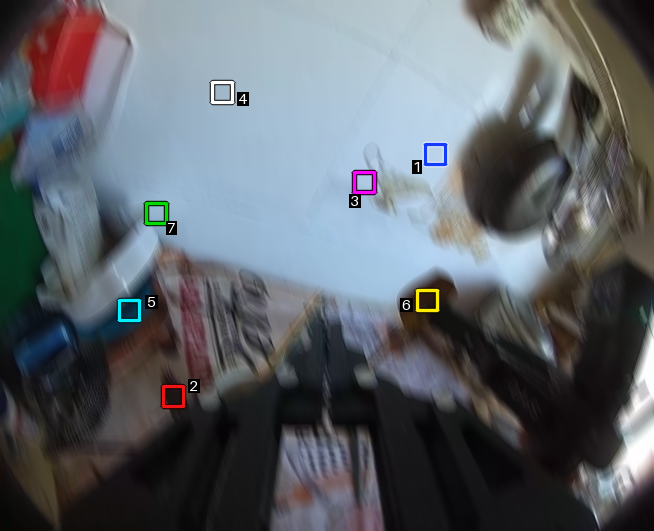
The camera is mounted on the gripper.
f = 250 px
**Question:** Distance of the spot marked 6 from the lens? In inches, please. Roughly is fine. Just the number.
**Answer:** 7

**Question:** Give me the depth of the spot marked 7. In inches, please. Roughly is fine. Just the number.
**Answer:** 13

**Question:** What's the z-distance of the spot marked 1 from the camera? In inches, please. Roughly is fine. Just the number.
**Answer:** 13

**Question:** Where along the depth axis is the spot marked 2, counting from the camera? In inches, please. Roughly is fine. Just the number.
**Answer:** 10

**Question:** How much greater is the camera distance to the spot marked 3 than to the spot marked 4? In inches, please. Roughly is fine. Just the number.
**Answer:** 4

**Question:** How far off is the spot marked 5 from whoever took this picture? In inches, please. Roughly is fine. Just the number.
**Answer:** 10

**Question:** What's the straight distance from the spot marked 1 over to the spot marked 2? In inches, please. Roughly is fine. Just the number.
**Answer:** 20

